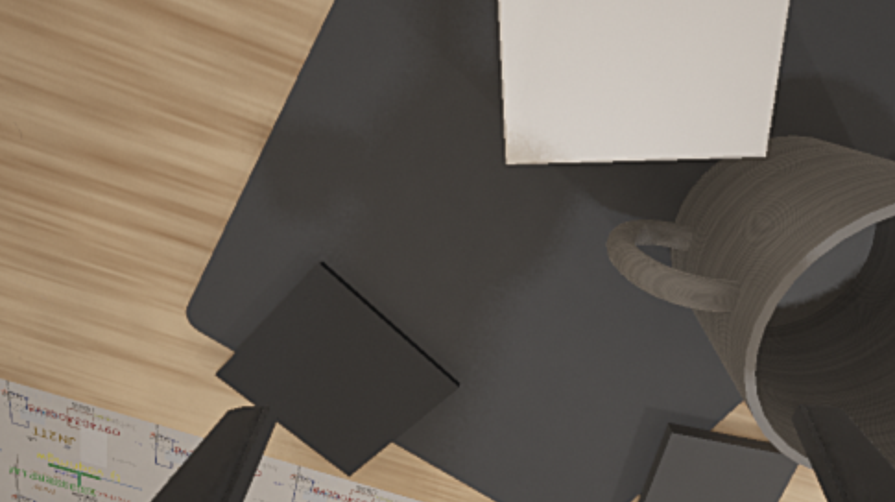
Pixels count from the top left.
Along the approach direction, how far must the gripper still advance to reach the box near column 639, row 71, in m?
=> 0.091
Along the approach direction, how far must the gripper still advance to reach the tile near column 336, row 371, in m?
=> 0.124
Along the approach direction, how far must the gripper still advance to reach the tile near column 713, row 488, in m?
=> 0.093
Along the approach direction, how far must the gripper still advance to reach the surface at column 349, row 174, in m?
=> 0.158
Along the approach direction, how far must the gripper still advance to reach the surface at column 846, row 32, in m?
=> 0.168
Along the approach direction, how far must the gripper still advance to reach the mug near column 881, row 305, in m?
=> 0.108
